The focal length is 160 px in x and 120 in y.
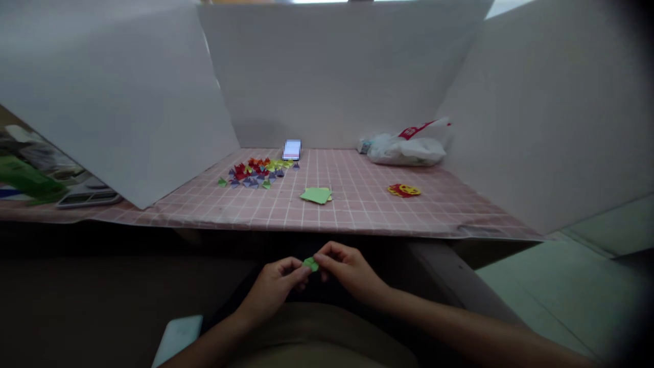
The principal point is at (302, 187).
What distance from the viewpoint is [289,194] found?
473 mm

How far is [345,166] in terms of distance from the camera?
655 millimetres

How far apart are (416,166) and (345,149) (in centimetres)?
33.3

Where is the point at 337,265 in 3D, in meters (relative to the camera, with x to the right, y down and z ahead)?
(0.056, 0.163, 0.252)

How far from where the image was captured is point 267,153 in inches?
31.21

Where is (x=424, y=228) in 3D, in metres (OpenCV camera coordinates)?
(0.274, 0.123, 0.357)

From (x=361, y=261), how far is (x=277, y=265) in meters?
0.137

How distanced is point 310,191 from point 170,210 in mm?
385

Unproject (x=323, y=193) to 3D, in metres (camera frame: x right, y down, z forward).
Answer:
(0.064, 0.024, 0.471)

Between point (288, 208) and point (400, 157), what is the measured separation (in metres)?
0.511

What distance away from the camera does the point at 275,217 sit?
390 millimetres

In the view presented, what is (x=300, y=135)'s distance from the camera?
85.4 centimetres

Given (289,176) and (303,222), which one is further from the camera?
(289,176)

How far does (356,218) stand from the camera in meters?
0.386

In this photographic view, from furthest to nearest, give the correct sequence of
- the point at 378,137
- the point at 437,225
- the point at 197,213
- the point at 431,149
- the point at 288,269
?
the point at 378,137, the point at 431,149, the point at 197,213, the point at 437,225, the point at 288,269

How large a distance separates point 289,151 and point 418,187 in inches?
21.22

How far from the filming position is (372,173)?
1.972ft

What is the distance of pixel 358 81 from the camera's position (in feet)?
2.717

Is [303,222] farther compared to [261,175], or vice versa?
[261,175]

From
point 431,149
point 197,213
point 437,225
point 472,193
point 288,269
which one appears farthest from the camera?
point 431,149

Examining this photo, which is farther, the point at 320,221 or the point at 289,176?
the point at 289,176

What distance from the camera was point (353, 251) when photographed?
0.866ft

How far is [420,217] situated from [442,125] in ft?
1.589
